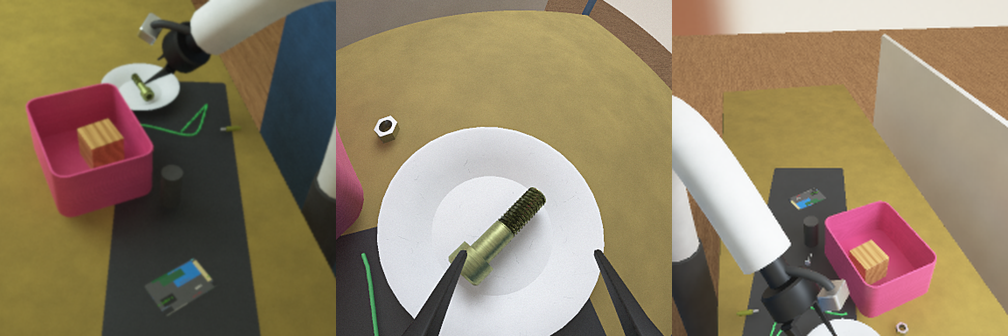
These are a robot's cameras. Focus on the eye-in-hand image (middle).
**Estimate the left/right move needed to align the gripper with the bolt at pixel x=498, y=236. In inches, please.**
left by 0.7 inches

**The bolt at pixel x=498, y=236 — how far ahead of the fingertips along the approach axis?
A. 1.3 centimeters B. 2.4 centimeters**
B

